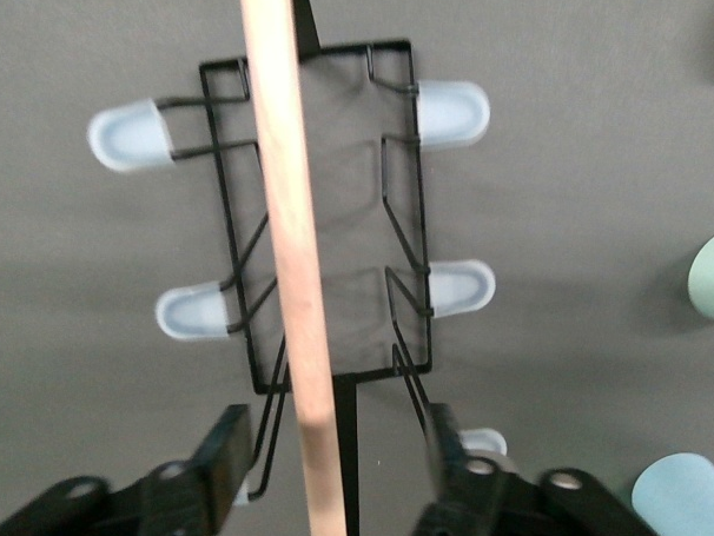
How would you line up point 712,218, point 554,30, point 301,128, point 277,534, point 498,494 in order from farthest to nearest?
1. point 277,534
2. point 712,218
3. point 554,30
4. point 301,128
5. point 498,494

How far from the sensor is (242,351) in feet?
1.13

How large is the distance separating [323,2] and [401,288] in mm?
195

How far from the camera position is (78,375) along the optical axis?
0.34 metres

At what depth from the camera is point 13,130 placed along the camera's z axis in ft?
0.99

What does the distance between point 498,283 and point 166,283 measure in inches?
9.52

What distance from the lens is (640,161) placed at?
31.6cm

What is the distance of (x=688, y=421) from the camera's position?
37.2cm

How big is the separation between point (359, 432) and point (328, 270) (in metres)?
0.14

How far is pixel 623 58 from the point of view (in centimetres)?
29.9

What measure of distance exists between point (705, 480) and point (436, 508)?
383mm

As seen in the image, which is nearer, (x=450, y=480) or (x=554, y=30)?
(x=450, y=480)

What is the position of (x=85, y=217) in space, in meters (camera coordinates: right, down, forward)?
(-0.187, -0.035, 0.316)

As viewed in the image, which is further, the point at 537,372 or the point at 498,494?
the point at 537,372

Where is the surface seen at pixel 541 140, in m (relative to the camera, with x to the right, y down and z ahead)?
(0.127, -0.088, 0.311)

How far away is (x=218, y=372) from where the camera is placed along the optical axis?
1.142 ft

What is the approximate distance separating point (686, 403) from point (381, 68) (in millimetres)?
360

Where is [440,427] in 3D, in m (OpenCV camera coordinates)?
(0.025, 0.048, 0.137)

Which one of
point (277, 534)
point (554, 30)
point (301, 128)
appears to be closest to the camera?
point (301, 128)

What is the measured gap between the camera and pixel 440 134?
308 millimetres

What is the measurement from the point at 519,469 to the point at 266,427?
0.21m

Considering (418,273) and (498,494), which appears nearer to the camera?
(498,494)

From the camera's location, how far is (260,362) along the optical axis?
34.6cm
